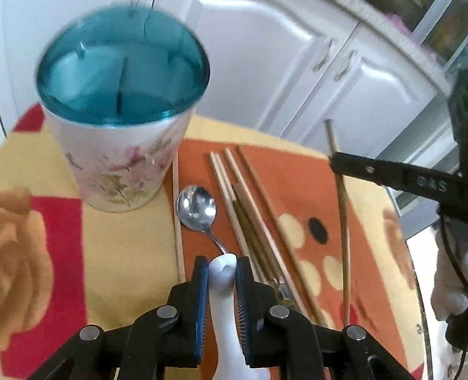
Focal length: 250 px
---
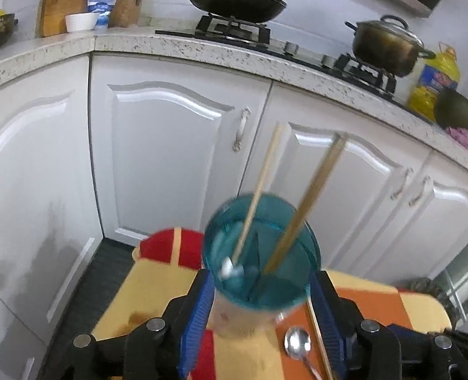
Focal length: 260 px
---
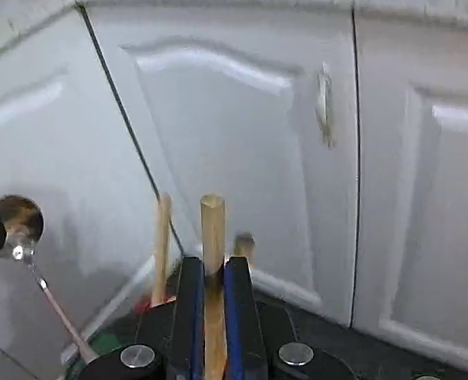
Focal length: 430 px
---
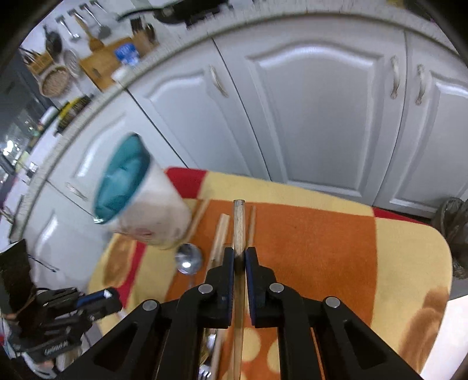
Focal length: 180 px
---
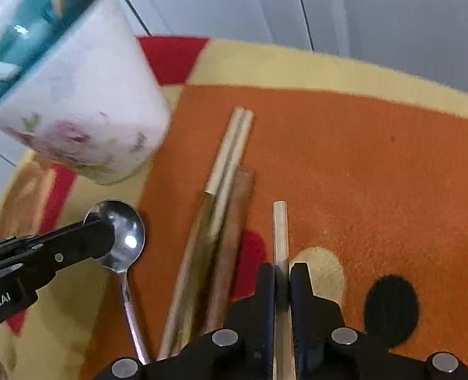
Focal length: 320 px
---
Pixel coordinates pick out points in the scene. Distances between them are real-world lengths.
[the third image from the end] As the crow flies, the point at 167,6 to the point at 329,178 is 32 centimeters.
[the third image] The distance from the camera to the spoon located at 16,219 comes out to 21 centimeters.
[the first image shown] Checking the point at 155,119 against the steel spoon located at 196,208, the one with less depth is the point at 155,119.
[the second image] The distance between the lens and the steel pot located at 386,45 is 57 centimeters.
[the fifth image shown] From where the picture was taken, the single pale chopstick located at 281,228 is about 14 centimeters away.
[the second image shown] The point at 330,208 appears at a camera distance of 67 centimeters.
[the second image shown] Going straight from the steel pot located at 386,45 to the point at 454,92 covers 31 centimeters.
